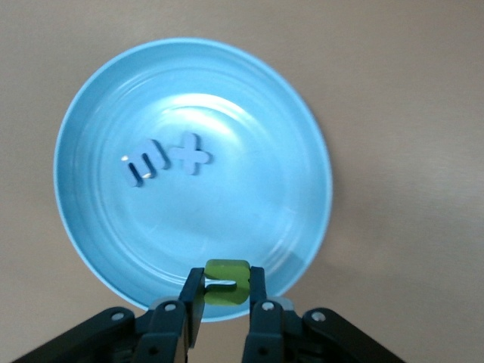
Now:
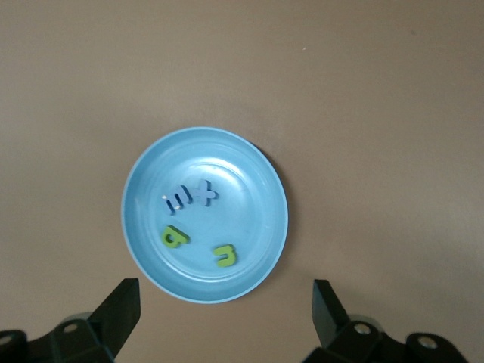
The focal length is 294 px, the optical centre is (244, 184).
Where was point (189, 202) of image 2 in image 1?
[166, 167]
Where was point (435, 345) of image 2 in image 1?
on the gripper
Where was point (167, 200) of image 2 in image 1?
[130, 163]
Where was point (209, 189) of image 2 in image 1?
[198, 148]
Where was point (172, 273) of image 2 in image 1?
[141, 273]
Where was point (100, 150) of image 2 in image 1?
[16, 76]
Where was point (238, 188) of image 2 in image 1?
[247, 148]
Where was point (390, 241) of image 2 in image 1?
[476, 237]
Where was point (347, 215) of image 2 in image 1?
[415, 197]
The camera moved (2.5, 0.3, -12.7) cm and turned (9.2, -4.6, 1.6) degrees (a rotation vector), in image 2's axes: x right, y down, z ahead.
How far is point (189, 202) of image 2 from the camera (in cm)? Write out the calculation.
In image 1: (166, 167)
Lens distortion: small
Corrected for the turn = (166, 167) rotated by (-9.2, 4.6, -1.6) degrees = (191, 216)
Parallax in y = 216 - 202 = 14 px
Pixels from centre = 216 - 184 = 32 px
Depth = (focal length × move down - pixels from centre × move ahead) / parallax = (294 × 0.3 - 32 × (-12.7)) / 14 = (88.2 - (-406.4)) / 14 = 494.6 / 14 = 35.3 cm
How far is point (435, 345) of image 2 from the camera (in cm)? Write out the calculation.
In image 1: it moves with the camera, so can't triangulate
Depth ≈ 9.3 cm
